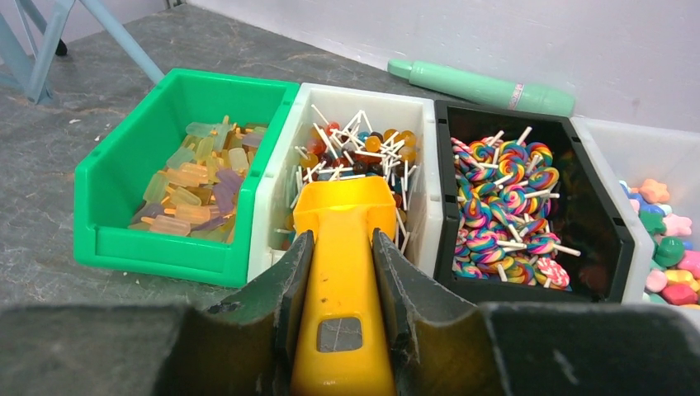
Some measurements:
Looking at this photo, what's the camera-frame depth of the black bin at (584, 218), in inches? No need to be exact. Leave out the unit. 10
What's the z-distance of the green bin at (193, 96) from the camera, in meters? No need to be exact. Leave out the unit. 0.33
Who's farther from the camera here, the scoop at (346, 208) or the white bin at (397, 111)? white bin
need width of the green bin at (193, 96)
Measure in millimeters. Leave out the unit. 119
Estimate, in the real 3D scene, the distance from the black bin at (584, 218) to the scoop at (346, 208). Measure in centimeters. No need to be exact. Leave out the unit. 20
